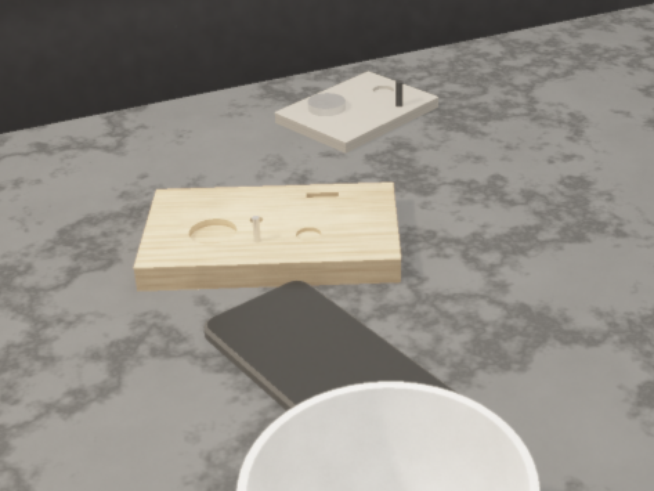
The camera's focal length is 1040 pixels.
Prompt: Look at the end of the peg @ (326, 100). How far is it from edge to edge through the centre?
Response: ~0.029 metres.

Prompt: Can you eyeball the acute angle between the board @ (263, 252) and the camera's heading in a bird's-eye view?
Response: ~88 degrees.

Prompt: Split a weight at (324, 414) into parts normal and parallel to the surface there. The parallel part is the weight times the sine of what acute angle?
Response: ~84 degrees.

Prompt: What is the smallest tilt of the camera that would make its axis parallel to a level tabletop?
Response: ~33 degrees.

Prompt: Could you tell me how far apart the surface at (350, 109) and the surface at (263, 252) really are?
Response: ~0.215 metres.

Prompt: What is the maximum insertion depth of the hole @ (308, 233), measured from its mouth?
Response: ~0.003 metres.

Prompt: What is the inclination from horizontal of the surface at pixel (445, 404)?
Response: ~84 degrees.

